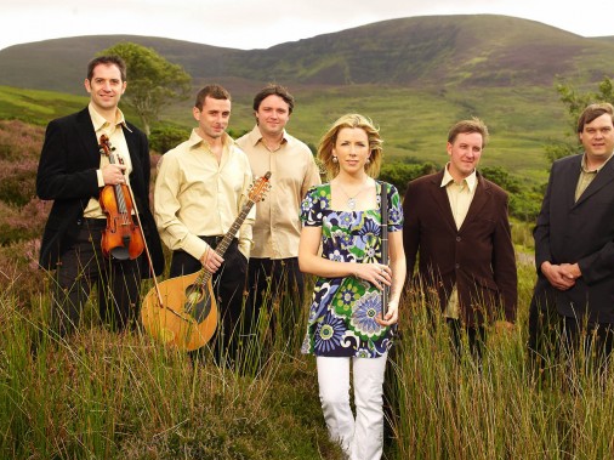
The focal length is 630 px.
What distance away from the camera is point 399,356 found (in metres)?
4.08

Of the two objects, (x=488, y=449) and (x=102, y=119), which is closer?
(x=488, y=449)

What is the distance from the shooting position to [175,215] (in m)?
4.53

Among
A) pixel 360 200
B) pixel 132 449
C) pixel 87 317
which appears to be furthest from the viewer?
pixel 87 317

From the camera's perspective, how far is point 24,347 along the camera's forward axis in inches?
136

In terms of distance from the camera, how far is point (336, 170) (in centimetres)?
396

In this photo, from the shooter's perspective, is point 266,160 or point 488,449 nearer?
point 488,449

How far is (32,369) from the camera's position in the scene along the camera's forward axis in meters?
3.37

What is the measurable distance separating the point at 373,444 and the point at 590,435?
46.3 inches

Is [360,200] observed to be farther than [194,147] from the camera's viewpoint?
No

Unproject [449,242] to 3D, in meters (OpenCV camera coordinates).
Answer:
(0.99, 0.08, 4.32)

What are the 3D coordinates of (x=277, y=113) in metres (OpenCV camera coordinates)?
(-0.24, -0.92, 4.94)

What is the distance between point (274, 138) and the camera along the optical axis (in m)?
5.09

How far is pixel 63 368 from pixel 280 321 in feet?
6.40

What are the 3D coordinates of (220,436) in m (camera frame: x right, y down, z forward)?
(-0.45, 1.06, 3.25)

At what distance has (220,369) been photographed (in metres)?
3.65

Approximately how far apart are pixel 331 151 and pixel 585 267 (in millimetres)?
1975

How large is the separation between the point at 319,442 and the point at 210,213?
1.75 meters

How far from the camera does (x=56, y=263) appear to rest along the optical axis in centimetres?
421

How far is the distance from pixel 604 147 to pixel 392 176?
10.2 meters

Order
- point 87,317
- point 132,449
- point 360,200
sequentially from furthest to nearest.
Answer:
point 87,317 > point 360,200 > point 132,449

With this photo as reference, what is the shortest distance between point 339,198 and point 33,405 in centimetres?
200

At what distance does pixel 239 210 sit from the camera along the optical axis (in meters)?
4.74
